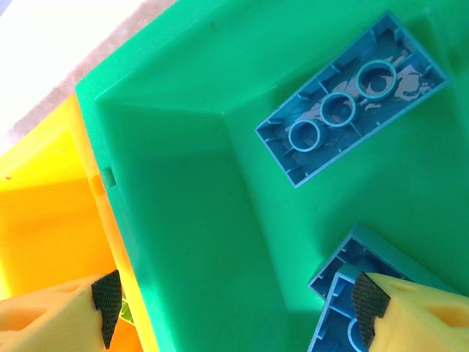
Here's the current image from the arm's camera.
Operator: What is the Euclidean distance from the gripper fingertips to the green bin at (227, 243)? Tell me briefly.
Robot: About 1.7 inches straight-line.
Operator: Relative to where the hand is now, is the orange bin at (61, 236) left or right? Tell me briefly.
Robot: From what I can see, left.
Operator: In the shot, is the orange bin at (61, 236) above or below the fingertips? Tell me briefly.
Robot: The orange bin at (61, 236) appears above the fingertips in the shot.
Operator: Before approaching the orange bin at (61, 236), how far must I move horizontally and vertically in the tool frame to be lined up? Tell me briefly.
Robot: Move 4.6 inches left and 1.9 inches down.
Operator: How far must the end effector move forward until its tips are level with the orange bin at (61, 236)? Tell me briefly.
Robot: 3.5 inches forward.
